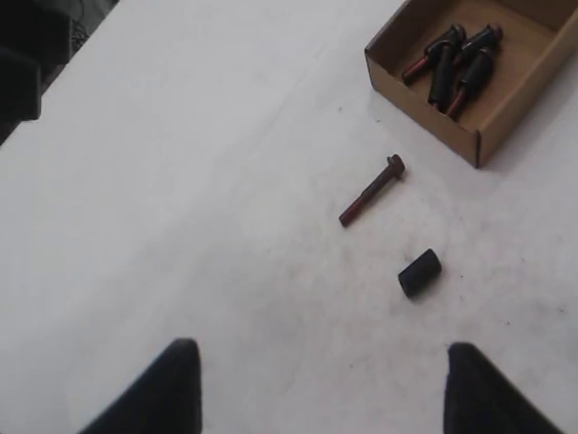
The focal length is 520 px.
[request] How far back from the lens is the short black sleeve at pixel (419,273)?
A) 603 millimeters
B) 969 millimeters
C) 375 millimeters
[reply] C
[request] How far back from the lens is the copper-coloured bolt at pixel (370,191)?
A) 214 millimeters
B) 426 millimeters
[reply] B
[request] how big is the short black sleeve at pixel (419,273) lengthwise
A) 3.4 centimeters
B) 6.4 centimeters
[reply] A
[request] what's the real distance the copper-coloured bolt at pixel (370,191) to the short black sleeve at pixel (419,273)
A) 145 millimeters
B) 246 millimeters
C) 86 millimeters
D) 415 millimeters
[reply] C
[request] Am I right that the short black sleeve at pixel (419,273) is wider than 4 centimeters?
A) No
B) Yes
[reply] A
